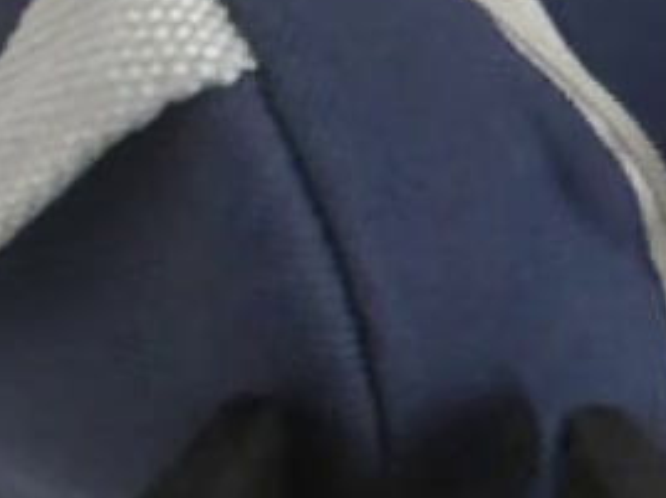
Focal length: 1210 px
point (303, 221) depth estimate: 0.108 metres
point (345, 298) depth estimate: 0.109 metres
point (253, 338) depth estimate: 0.115 metres
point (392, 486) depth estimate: 0.114 metres
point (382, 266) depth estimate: 0.109 metres
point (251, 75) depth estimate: 0.107 metres
